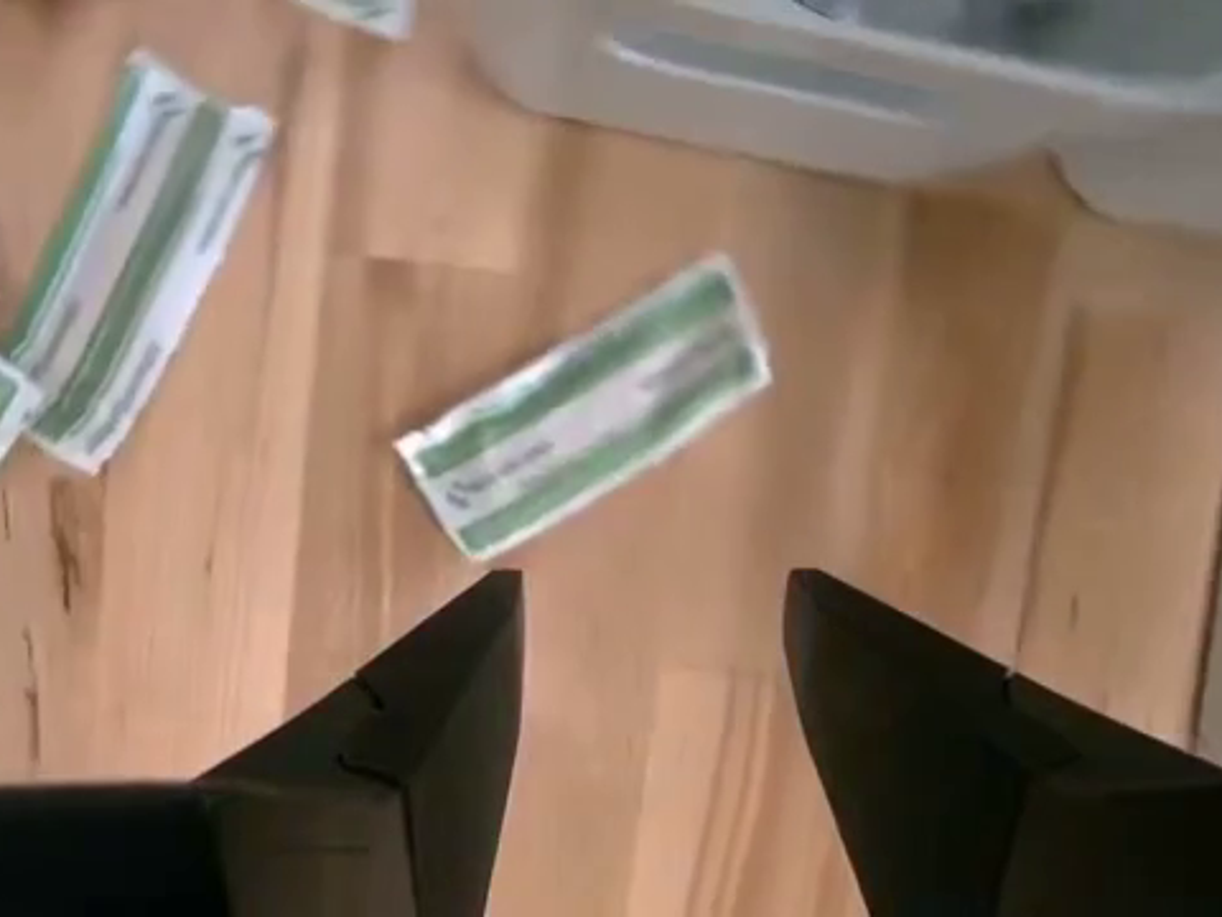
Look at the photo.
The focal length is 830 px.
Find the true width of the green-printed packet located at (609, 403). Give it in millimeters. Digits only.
34
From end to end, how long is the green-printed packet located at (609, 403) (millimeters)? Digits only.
87
